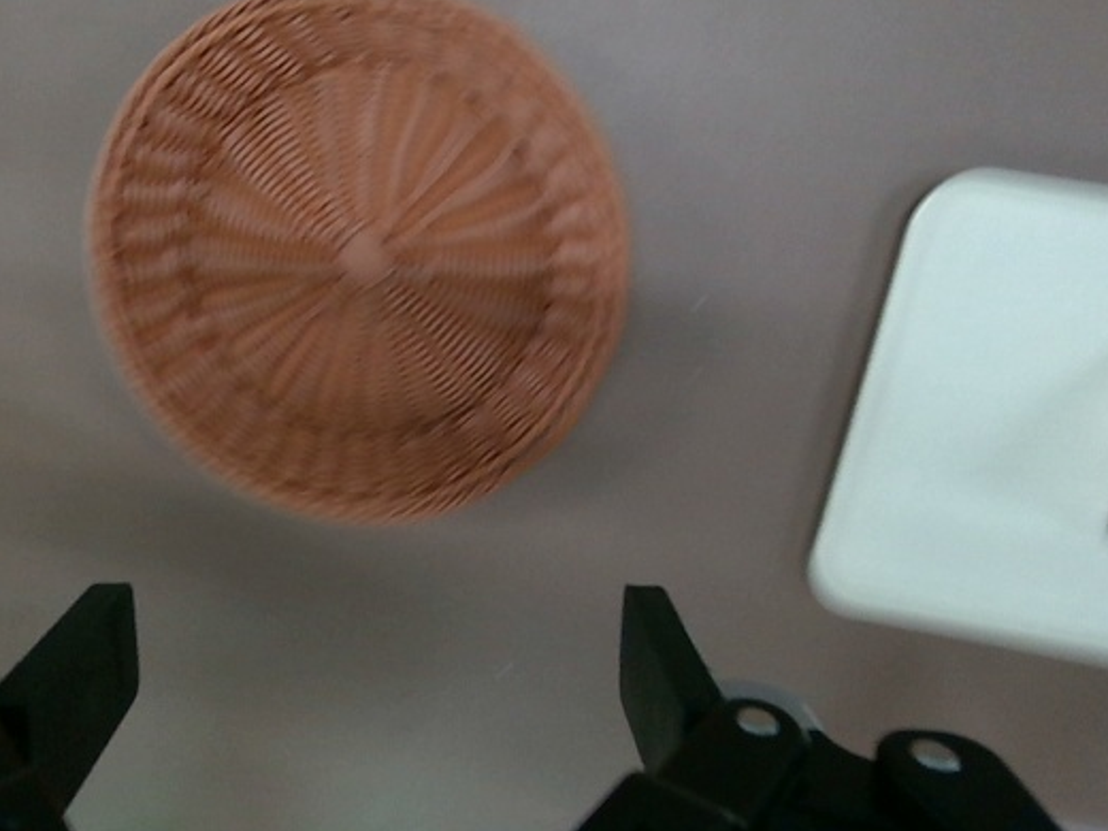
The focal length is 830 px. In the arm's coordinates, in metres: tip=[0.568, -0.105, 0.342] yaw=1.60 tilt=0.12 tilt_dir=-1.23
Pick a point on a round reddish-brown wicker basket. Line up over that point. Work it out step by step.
Round reddish-brown wicker basket: at (359, 220)
Where the gripper would land: (489, 308)
Gap right in the image: about -0.078 m
Gap up in the image: about 0.051 m
Image right, in the arm's axes = (cos(yaw), sin(yaw)) = (cos(1.60), sin(1.60)) = (-0.029, 1.000)
Image up, in the arm's axes = (-sin(yaw), cos(yaw)) = (-1.000, -0.029)
Move = gap right * image right + gap up * image up = -0.078 * (-0.029, 1.000) + 0.051 * (-1.000, -0.029) = (-0.049, -0.079) m
Goal = tip + move = (0.568, -0.105) + (-0.049, -0.079) = (0.519, -0.184) m
Length of the move = sqrt((-0.049)^2 + (-0.079)^2) = 0.093 m
Lined up before moving (within 0.02 m)? 0.093 >= 0.02, so no
